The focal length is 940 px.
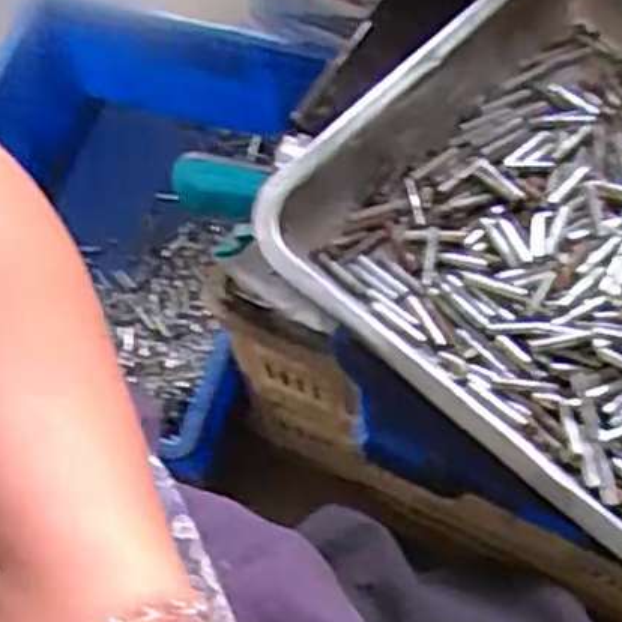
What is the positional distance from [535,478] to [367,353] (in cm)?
9.1

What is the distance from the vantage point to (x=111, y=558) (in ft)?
0.940

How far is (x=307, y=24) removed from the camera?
931 mm

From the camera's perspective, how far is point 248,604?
1.117 feet

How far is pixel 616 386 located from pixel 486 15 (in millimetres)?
211

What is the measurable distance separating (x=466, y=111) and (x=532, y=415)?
172 millimetres

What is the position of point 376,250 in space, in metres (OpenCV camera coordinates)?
(0.033, -0.029, 0.459)

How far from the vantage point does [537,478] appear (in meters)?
0.372

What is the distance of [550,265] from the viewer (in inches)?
17.18

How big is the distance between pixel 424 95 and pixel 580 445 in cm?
19.7

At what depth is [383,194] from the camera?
467mm

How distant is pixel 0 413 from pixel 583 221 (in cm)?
28.1

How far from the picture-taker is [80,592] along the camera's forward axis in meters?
0.277

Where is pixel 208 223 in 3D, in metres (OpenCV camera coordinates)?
(-0.095, -0.084, 0.932)

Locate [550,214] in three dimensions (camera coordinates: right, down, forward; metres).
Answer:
(0.118, -0.047, 0.452)

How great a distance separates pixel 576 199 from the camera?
0.455m

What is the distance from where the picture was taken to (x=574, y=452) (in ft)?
1.299
